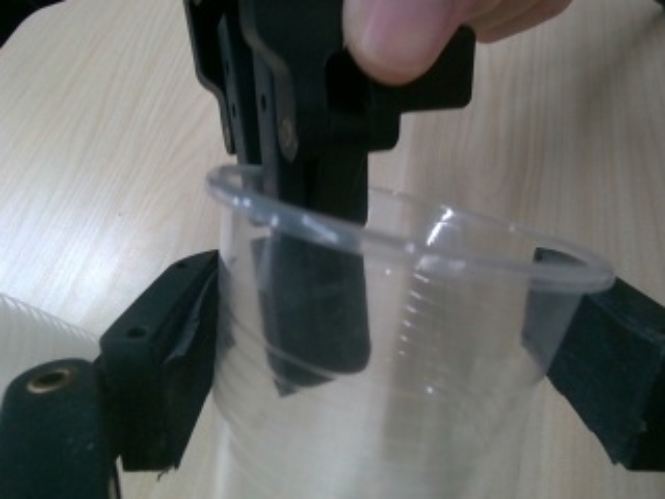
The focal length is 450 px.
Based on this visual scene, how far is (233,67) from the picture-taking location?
0.352 feet

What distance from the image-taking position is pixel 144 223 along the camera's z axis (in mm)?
254

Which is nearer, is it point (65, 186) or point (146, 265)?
point (146, 265)

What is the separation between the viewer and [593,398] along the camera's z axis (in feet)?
0.25

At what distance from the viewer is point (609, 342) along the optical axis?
71mm

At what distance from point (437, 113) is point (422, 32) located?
161 mm

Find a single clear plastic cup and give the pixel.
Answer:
(454, 344)

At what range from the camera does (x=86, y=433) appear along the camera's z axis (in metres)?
0.05

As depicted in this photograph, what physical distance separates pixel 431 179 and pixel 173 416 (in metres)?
0.16

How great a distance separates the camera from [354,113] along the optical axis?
79 millimetres

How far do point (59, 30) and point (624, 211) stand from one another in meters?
0.53

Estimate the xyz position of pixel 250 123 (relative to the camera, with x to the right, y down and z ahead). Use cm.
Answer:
(-2.1, -3.2, 11.3)

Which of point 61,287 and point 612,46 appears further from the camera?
point 61,287

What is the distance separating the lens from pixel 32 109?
1.262 ft

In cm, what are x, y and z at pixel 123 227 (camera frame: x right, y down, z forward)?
(-12.1, -1.3, 25.9)

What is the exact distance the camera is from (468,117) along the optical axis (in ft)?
0.69

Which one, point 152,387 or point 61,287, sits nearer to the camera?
point 152,387

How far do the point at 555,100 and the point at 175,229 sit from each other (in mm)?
196
